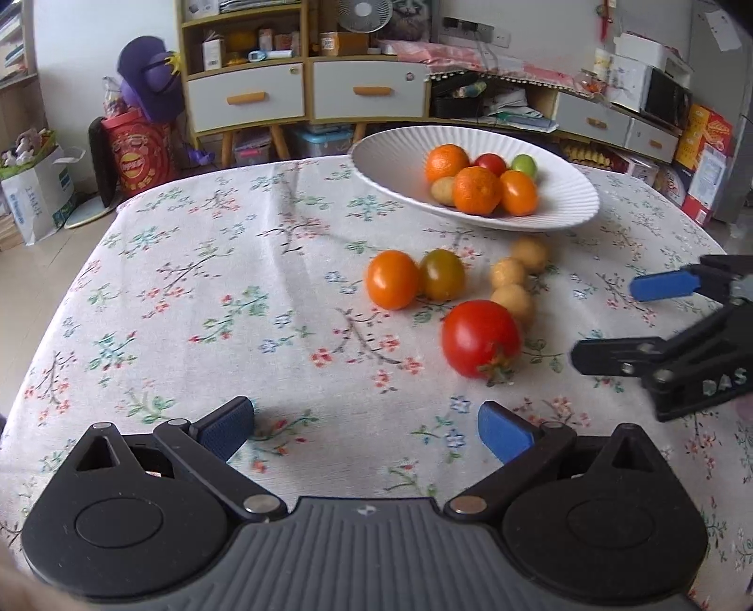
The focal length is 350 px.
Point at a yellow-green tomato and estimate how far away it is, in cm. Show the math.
Location: (441, 275)
Edges: (440, 249), (445, 301)
Size in pixels = √((445 − 440)² + (301 − 249)²) = 52 px
Real size ≈ 3.0 cm
Depth = focal length × real size ÷ size in pixels = 350 × 3.0 ÷ 52 = 20.2 cm
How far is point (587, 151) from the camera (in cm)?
118.1
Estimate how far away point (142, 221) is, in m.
0.272
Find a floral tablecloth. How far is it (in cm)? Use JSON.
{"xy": [212, 306], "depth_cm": 19.5}
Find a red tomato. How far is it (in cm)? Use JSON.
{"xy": [480, 339], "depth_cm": 14.4}
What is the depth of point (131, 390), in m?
0.152
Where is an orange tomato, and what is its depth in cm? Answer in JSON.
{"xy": [392, 280], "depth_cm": 18.1}
